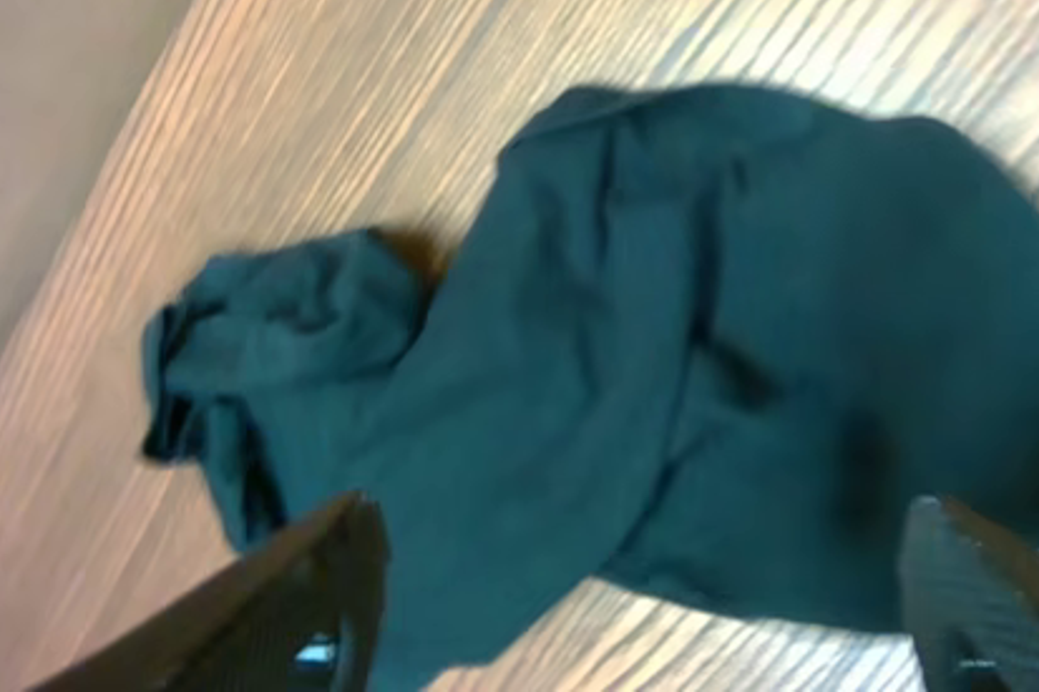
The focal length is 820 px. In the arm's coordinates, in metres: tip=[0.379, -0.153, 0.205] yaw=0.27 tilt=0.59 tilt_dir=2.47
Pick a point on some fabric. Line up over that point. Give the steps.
Fabric: pixel (763, 328)
Going straight down, the gripper lands at: (863, 356)
Gap right in the image: about -0.036 m
Gap up in the image: about 0.008 m
Image right, in the arm's axes = (cos(yaw), sin(yaw)) = (cos(0.27), sin(0.27)) = (0.964, 0.267)
Image up, in the arm's axes = (-sin(yaw), cos(yaw)) = (-0.267, 0.964)
Move = gap right * image right + gap up * image up = -0.036 * (0.964, 0.267) + 0.008 * (-0.267, 0.964) = (-0.037, -0.002) m
Goal = tip + move = (0.379, -0.153) + (-0.037, -0.002) = (0.342, -0.155) m
Distance to move = sqrt((-0.037)^2 + (-0.002)^2) = 0.037 m
Lined up already (within 0.02 m)? 0.037 >= 0.02, so no
